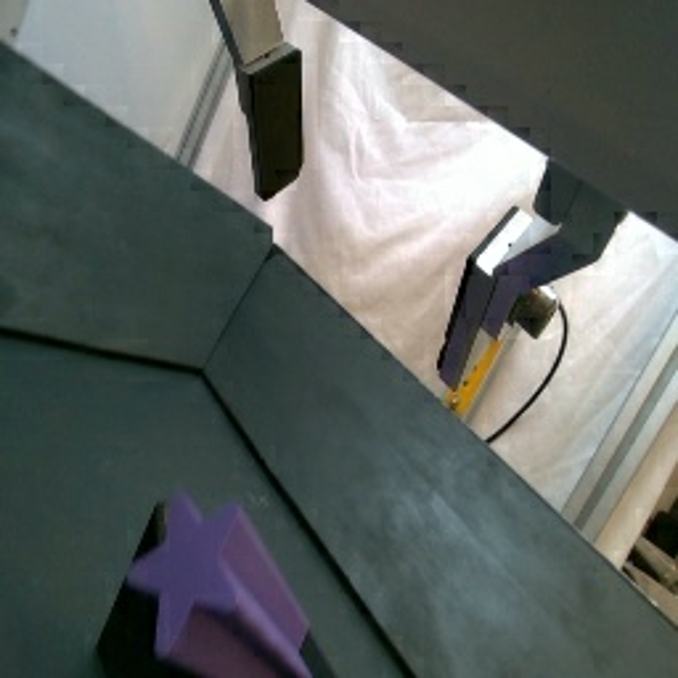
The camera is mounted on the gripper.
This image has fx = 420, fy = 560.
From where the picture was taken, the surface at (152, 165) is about 50.5 centimetres away.
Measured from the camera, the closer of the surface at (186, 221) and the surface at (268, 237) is the surface at (186, 221).
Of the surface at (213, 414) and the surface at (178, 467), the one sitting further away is the surface at (213, 414).
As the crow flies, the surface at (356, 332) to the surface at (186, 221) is 24.9 centimetres.
